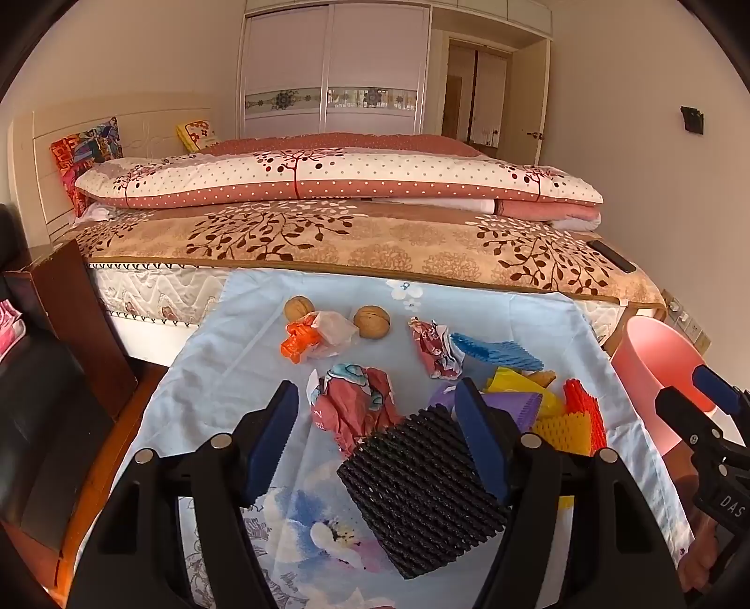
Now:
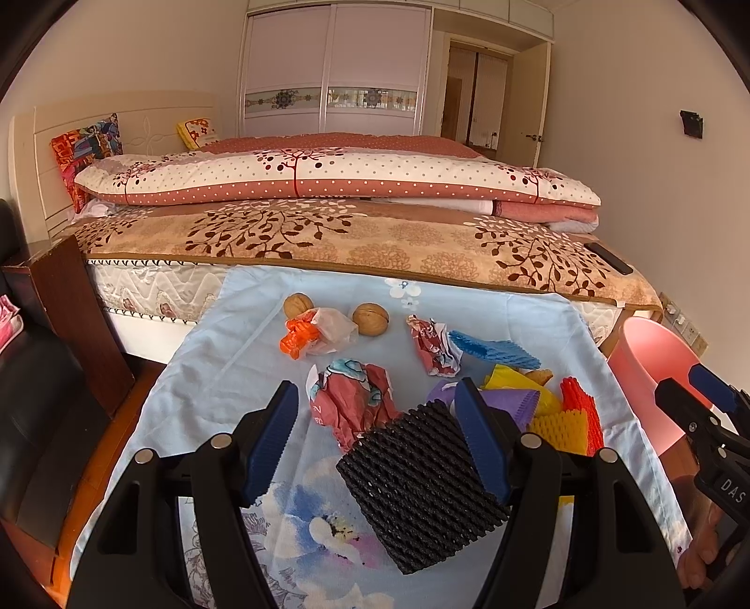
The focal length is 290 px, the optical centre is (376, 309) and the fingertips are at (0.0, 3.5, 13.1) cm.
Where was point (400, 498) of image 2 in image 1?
[401, 504]
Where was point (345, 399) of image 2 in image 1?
[346, 404]
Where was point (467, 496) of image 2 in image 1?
[468, 501]
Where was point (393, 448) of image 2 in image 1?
[395, 453]
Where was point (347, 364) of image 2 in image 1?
[348, 368]
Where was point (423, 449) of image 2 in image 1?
[425, 454]
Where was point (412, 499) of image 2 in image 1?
[413, 505]
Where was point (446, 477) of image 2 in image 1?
[447, 482]
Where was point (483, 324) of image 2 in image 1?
[485, 325]
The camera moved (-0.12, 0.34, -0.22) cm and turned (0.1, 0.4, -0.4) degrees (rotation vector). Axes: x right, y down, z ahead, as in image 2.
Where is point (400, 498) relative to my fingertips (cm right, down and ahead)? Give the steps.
Match in image 1: (401, 504)
Lens distortion: too large to triangulate
Depth by eye ≈ 14.3 cm
Right of the camera ≈ 1.4 cm
Down from the camera ≈ 11.1 cm
From the fingertips = (right, down, depth) - fingertips = (1.4, 11.1, 14.3) - (0.0, 3.5, 13.1) = (1.4, 7.6, 1.2) cm
Between the fingers? no
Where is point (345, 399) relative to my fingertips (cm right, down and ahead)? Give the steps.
Match in image 1: (346, 404)
Lens distortion: small
Without the rotation = (346, 404) rotated by (-0.1, -0.4, 0.4) degrees = (343, 404)
Parallax in y = 404 - 399 = 5 px, too small to triangulate
Depth by eye ≈ 20.1 cm
Right of the camera ≈ -2.2 cm
Down from the camera ≈ 6.5 cm
From the fingertips = (right, down, depth) - fingertips = (-2.2, 6.5, 20.1) - (0.0, 3.5, 13.1) = (-2.2, 3.0, 7.0) cm
Between the fingers? no
